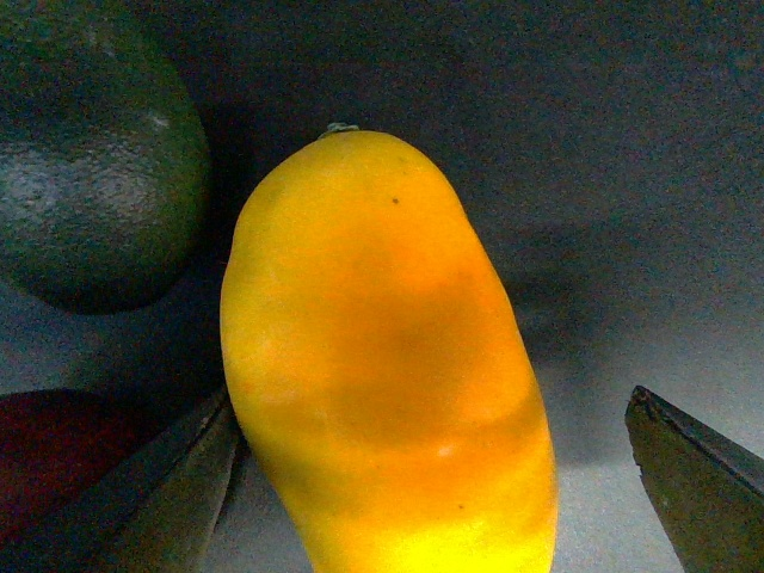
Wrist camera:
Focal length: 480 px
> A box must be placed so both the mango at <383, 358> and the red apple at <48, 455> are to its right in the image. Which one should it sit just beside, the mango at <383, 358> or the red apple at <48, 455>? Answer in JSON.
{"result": "the red apple"}
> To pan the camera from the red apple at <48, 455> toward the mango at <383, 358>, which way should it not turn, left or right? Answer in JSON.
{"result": "left"}
